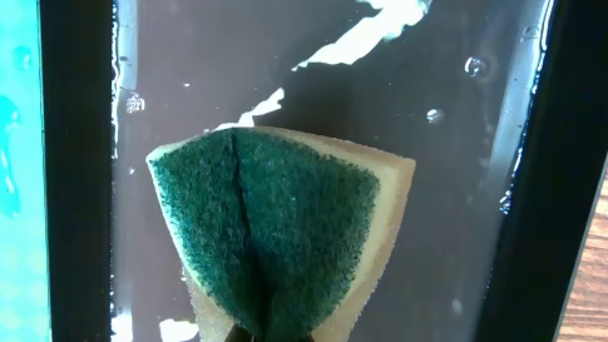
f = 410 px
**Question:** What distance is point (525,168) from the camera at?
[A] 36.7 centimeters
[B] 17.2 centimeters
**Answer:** [B]

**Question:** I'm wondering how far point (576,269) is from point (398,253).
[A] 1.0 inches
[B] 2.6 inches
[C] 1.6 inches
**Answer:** [B]

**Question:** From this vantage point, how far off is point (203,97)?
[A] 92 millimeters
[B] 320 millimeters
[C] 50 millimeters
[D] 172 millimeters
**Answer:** [D]

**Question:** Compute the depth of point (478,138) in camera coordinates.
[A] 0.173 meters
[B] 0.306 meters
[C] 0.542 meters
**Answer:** [A]

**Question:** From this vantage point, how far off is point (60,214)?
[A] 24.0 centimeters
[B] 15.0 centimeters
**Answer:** [B]

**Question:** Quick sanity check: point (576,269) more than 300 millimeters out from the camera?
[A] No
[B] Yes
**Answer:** [A]

